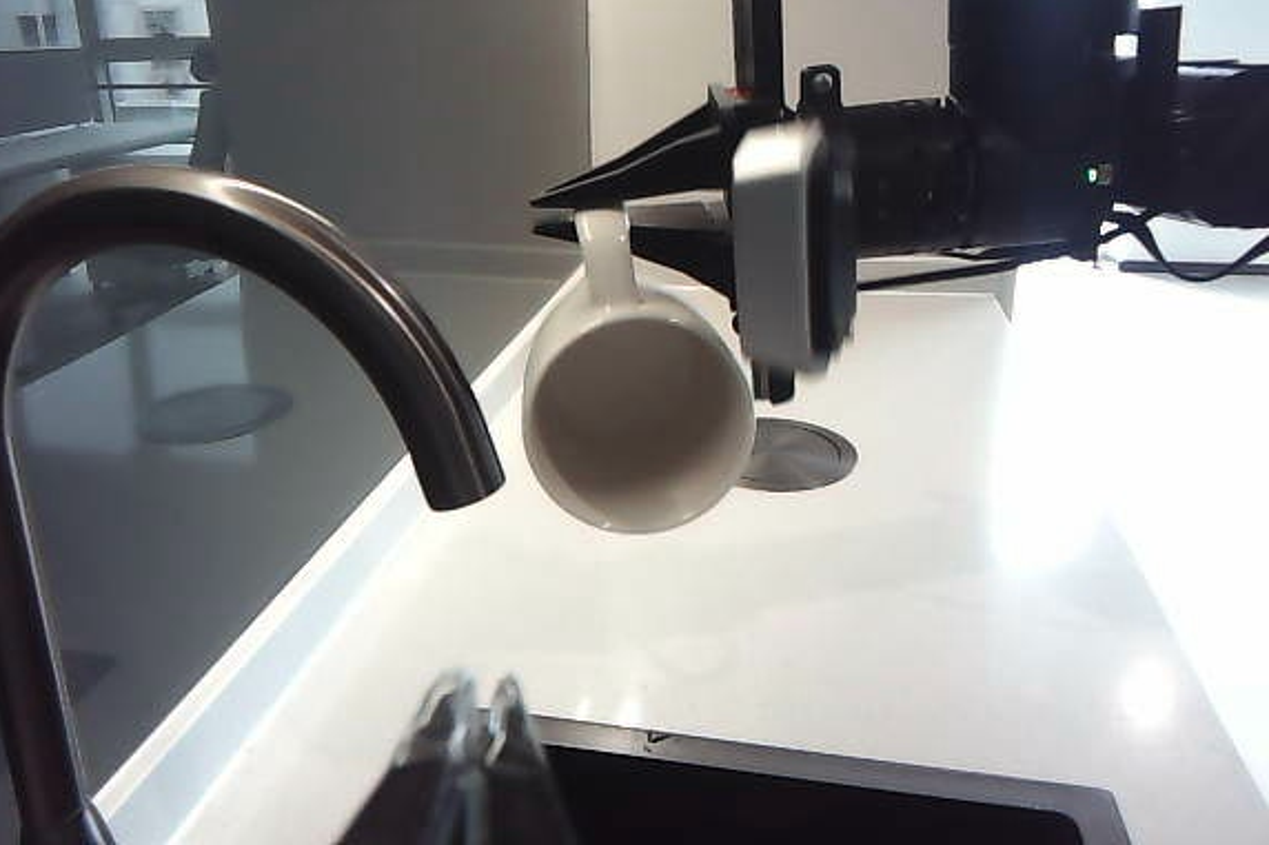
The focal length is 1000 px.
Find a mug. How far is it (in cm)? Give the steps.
Location: (640, 422)
Edges: (553, 311), (707, 509)
Size in pixels = √((707 - 553)² + (509 - 311)²) = 251 px
Real size ≈ 9.9 cm
Distance = focal length × real size / size in pixels = 1000 × 9.9 / 251 = 39.4 cm
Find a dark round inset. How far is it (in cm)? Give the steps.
Location: (211, 413)
Edges: (210, 386), (219, 440)
Size in pixels = √((219 - 210)² + (440 - 386)²) = 55 px
Real size ≈ 3.7 cm
Distance = focal length × real size / size in pixels = 1000 × 3.7 / 55 = 67.3 cm
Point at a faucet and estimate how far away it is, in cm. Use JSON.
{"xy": [216, 214], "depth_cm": 28.8}
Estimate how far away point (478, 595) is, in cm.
79.5
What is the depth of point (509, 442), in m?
1.083
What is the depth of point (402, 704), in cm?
67.3
